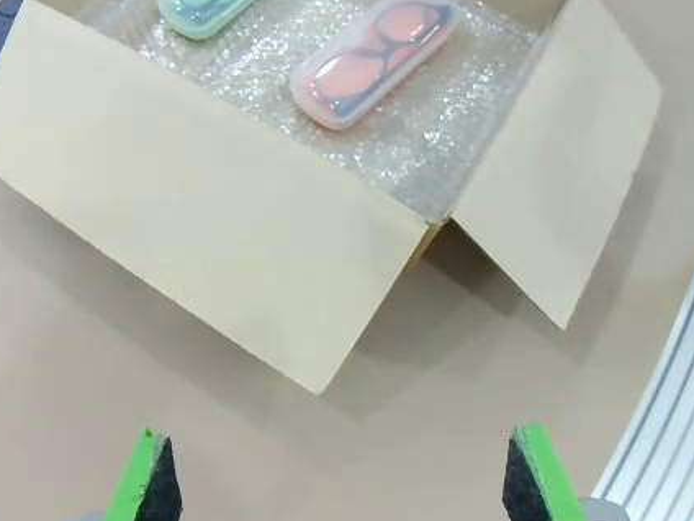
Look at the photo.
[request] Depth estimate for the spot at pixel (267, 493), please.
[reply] 38.6 cm.
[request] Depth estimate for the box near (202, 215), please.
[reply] 35.8 cm.
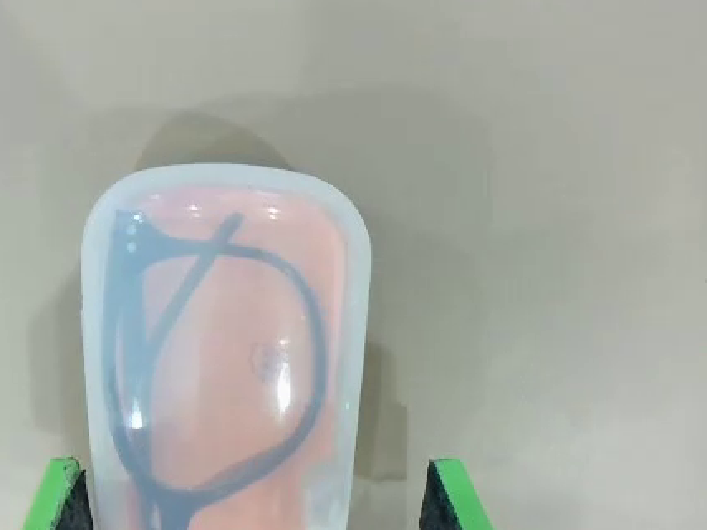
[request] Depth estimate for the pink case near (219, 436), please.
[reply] 13.3 cm.
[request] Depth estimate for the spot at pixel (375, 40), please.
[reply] 14.2 cm.
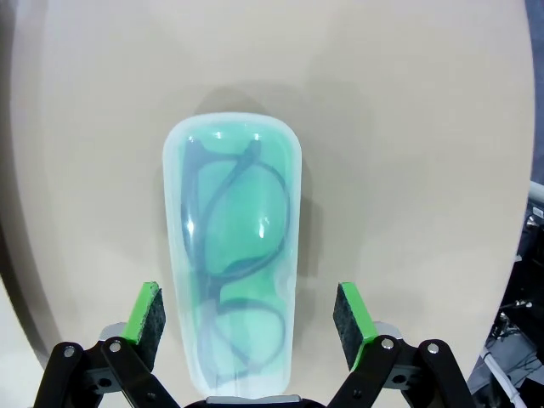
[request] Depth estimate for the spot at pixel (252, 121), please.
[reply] 12.8 cm.
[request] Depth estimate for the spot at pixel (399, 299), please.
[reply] 17.7 cm.
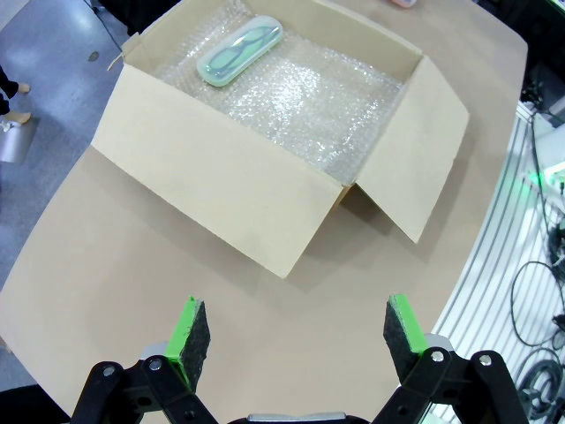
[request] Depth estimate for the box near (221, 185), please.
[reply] 36.2 cm.
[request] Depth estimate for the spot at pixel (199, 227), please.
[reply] 42.2 cm.
